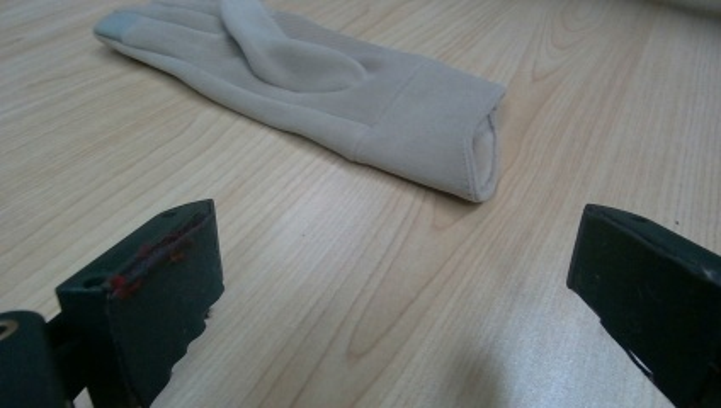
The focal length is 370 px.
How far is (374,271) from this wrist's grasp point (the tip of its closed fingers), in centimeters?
2.6

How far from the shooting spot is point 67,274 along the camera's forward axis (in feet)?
0.42

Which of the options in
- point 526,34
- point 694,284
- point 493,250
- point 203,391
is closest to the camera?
point 694,284

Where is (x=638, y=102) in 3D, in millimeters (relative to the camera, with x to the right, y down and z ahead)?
(153, -56, 202)

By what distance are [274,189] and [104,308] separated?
0.343 feet

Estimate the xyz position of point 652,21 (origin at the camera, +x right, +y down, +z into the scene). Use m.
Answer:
(0.211, -0.133, 0.266)

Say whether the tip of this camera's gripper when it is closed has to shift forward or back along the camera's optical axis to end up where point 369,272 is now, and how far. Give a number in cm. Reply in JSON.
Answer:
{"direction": "forward", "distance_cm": 1.9}

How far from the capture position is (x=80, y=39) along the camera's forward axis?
233 mm

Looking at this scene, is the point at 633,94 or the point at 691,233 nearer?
the point at 691,233

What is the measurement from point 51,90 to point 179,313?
0.658 feet

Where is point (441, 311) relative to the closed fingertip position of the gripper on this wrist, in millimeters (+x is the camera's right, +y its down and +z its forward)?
(17, 29, 10)

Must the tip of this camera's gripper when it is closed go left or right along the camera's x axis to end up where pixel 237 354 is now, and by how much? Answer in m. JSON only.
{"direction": "left", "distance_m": 0.048}

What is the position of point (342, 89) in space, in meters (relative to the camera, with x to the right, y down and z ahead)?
(-0.010, -0.062, 0.199)

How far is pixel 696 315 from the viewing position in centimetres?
6.1

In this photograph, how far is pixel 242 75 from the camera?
0.669 ft

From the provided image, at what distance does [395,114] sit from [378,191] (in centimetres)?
4.5

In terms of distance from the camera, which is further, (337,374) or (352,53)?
(352,53)

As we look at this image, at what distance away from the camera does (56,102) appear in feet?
0.63

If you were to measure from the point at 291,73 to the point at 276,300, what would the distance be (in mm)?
129

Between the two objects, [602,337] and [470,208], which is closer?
[602,337]

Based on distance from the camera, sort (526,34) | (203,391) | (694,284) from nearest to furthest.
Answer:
(694,284)
(203,391)
(526,34)

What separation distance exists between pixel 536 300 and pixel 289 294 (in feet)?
0.28

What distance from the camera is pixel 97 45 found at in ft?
0.75

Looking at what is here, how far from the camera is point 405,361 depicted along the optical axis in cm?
11.3

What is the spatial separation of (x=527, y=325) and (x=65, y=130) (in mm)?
221

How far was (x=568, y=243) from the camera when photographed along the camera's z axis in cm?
14.2

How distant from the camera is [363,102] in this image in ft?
0.62
